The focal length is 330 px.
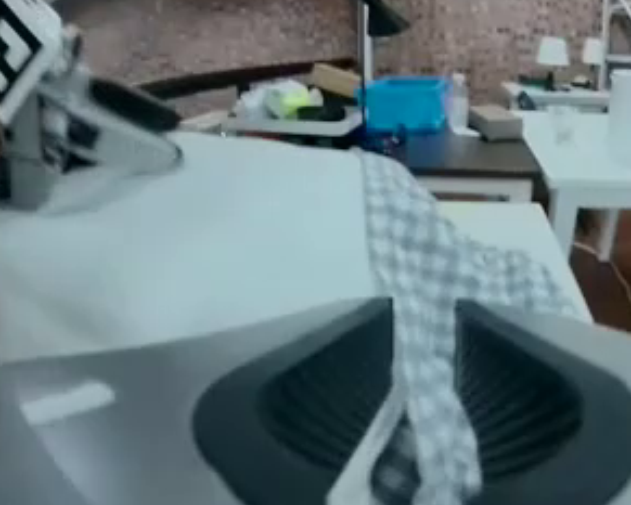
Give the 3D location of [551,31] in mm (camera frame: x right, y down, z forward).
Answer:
(1869, -1735, 1758)

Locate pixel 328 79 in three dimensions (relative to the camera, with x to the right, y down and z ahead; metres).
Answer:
(0.022, -0.652, 1.150)

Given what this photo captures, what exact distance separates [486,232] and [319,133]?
1.672 feet

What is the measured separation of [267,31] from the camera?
287.5 centimetres

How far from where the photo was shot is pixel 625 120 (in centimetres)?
50.2

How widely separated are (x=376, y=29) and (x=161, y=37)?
13.046 ft

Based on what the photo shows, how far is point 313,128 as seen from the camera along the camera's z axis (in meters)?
0.801

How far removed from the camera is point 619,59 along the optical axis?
1385 millimetres

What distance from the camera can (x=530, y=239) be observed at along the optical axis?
41.7cm

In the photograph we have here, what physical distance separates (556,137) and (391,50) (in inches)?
88.99

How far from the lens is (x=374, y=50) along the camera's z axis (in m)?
2.530

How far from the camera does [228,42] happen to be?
10.274ft

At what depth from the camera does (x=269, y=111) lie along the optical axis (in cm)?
89.2

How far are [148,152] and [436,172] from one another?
0.641 metres

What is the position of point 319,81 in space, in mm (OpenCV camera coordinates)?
(-11, -650, 1170)

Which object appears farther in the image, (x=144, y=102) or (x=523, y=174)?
(x=523, y=174)

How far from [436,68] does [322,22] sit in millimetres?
1194

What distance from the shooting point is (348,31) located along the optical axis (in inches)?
99.76

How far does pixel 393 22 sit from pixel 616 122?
0.673 metres
